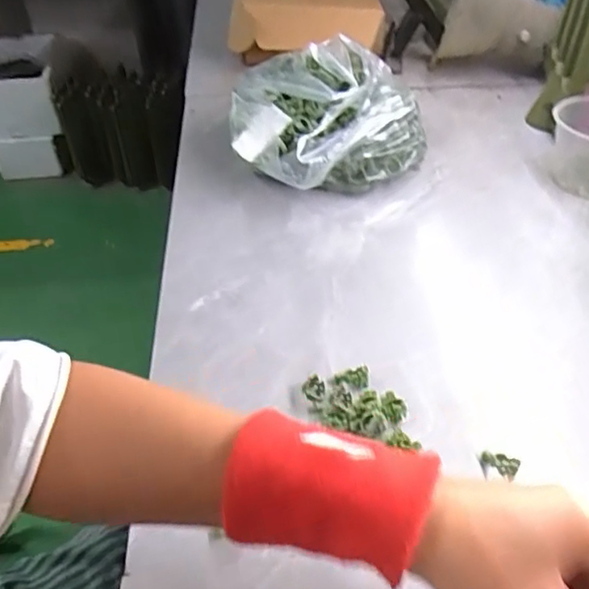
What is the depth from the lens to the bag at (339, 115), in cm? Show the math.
Edge pixels: (229, 118), (421, 119)
Physical size parallel to the image plane ≈ 25.7 cm
Size in the image = √((421 − 229)² + (119 − 118)²) = 192 px
Focal length ≈ 590 px
Depth = focal length × physical size ÷ size in the image = 590 × 25.7 ÷ 192 = 79.0 cm
